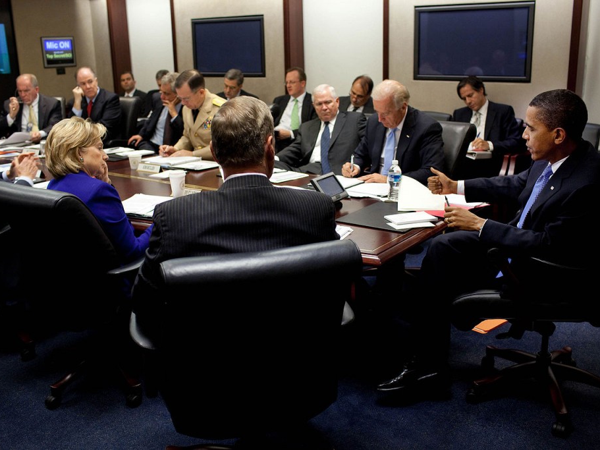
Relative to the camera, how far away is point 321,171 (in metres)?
4.65

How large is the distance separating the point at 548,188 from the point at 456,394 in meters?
1.02

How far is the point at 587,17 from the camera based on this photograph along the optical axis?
5.40 metres

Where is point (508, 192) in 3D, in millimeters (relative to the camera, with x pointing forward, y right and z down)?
(3035, 1036, -164)

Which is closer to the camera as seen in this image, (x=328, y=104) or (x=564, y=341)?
(x=564, y=341)

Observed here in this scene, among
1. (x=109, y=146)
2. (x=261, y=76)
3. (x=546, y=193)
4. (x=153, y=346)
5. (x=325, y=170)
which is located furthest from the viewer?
(x=261, y=76)

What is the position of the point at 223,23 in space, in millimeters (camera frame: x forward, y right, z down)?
(7735, -971, -2562)

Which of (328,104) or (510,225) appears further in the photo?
(328,104)

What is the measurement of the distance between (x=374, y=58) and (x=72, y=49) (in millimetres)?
4745

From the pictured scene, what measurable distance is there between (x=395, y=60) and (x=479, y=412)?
4.57 m

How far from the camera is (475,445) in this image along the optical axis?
2419 mm

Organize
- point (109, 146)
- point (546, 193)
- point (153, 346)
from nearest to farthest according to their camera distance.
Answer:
point (153, 346) < point (546, 193) < point (109, 146)

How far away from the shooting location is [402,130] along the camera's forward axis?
13.1ft

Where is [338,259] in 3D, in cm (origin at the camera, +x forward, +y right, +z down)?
(153, 10, 9)

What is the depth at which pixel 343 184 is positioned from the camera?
3.54 metres

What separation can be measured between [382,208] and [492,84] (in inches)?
137

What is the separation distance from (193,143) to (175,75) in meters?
1.06

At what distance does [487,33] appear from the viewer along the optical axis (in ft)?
19.2

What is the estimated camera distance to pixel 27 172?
11.8 feet

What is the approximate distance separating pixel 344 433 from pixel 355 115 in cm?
278

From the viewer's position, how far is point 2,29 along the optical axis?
26.5 ft

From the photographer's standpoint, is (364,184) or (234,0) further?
(234,0)

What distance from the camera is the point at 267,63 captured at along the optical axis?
746 cm
